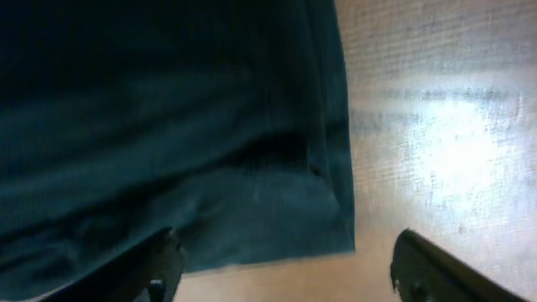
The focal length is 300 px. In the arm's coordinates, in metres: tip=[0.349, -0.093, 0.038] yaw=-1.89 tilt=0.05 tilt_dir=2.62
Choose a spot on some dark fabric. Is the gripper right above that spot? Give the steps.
Dark fabric: at (172, 115)
Spot straight below the gripper: (289, 172)
Offset right in the picture ~ -0.050 m
Offset up in the picture ~ 0.024 m
Picture right, in the arm's axes = (cos(yaw), sin(yaw)) = (cos(-1.89), sin(-1.89)) = (-0.314, -0.949)
Picture up, in the arm's axes = (-sin(yaw), cos(yaw)) = (0.949, -0.314)
Move = offset right * picture right + offset up * picture up = -0.050 * (-0.314, -0.949) + 0.024 * (0.949, -0.314) = (0.038, 0.040) m
New position = tip + move = (0.349, -0.093) + (0.038, 0.040) = (0.387, -0.053) m
Length of the move = sqrt(0.038**2 + 0.040**2) = 0.055 m
Lined up (within 0.02 m)? 0.055 >= 0.02, so no
